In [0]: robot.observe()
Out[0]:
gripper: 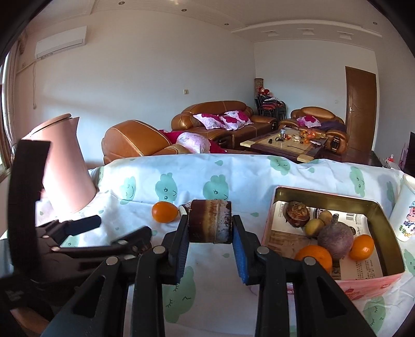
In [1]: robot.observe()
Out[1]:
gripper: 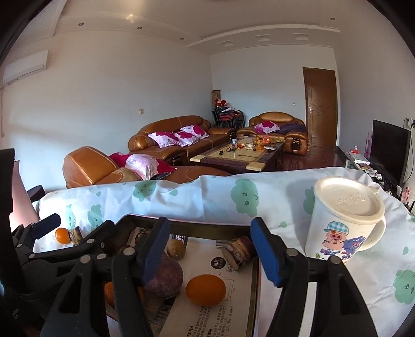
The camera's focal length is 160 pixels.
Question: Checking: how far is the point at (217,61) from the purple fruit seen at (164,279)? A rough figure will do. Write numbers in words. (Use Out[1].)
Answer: Five hundred eight centimetres

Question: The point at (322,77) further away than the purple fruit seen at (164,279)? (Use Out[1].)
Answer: Yes

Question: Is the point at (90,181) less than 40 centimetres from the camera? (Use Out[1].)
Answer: No

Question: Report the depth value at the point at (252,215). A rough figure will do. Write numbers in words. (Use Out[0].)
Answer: Twenty-four centimetres

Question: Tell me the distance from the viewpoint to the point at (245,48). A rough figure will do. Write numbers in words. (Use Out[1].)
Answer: Three hundred twenty-one centimetres

